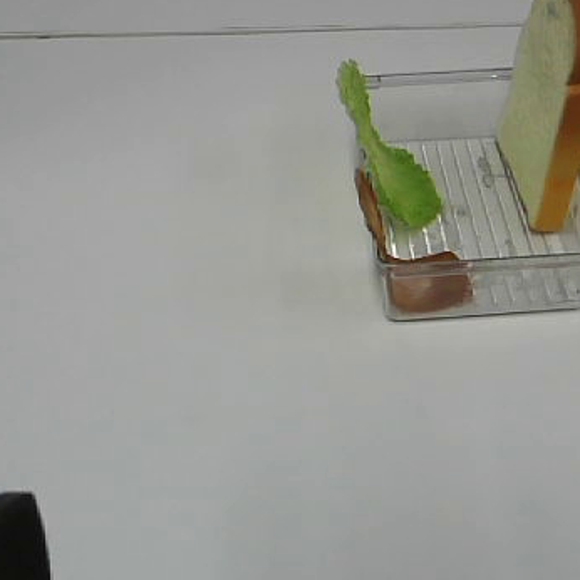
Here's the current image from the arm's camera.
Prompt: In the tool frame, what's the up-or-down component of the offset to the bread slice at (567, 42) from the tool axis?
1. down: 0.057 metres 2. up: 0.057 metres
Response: 2

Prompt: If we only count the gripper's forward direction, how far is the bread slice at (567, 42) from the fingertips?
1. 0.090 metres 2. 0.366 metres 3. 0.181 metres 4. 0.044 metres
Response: 2

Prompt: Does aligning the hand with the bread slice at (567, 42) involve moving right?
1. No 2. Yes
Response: 2

